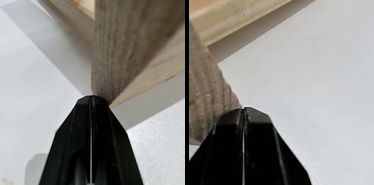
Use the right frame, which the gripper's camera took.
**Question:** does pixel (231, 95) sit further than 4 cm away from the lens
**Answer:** yep

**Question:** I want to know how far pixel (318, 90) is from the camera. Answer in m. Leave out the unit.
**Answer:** 0.122

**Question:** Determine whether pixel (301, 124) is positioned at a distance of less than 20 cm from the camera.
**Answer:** yep

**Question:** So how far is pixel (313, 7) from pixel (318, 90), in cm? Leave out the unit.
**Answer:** 7.5

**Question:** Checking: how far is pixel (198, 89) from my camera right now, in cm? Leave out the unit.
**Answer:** 7.2

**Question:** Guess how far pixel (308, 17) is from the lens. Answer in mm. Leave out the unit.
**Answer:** 156

